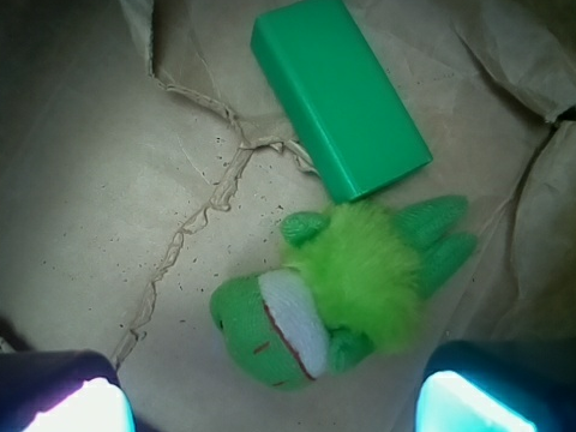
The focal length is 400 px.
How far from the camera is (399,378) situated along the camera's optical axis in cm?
12.8

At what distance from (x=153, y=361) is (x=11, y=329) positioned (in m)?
0.048

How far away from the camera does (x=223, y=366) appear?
4.87 inches

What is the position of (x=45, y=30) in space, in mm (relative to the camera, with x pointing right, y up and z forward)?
(-76, 59, 119)

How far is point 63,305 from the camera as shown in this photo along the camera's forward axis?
0.121 meters

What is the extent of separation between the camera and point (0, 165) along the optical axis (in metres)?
0.117

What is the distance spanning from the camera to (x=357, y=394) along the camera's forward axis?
12.6 cm

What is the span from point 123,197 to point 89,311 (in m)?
0.039

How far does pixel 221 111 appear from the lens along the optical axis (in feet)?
0.411

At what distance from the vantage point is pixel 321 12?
0.115 metres

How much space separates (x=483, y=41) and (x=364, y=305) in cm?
9.4

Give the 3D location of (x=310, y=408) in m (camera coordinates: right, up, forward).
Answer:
(0.007, -0.062, 0.124)

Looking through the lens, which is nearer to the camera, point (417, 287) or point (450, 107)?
point (417, 287)

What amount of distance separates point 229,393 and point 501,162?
0.390 ft

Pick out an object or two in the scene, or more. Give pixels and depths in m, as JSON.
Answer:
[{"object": "green animal", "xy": [346, 288], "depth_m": 0.105}, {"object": "green block", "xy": [340, 93], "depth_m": 0.113}]

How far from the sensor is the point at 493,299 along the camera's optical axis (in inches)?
5.21
